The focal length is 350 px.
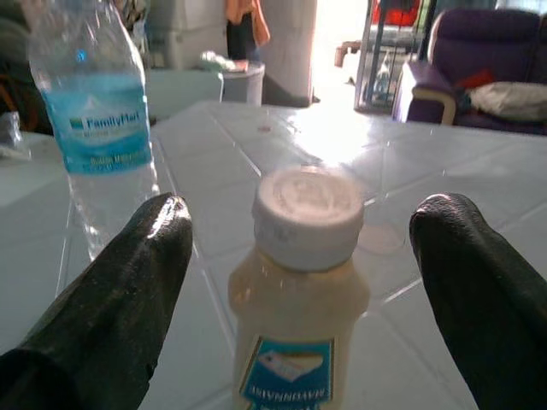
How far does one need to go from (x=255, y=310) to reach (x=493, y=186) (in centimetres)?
41.7

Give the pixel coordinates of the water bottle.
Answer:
[94,129]

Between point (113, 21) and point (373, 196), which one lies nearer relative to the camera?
point (113, 21)

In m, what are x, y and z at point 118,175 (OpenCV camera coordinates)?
(-0.097, -0.016, 0.214)

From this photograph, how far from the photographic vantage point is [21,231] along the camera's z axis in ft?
1.061

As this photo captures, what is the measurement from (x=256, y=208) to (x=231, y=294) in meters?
0.039

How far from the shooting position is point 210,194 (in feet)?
1.271

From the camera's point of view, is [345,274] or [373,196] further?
[373,196]

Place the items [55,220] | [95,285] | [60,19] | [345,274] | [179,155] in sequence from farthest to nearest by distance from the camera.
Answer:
[179,155] > [55,220] > [60,19] > [345,274] > [95,285]

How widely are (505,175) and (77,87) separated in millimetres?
490

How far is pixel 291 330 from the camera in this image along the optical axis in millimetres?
111

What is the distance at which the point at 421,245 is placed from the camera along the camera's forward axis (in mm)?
93

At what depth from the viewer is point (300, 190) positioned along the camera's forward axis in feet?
0.334

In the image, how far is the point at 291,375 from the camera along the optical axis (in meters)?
0.124

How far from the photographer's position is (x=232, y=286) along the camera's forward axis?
121 mm

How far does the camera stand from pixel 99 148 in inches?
7.95

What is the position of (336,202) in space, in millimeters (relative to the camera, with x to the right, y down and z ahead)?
(18, 0, 98)

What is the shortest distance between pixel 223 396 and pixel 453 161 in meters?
0.438
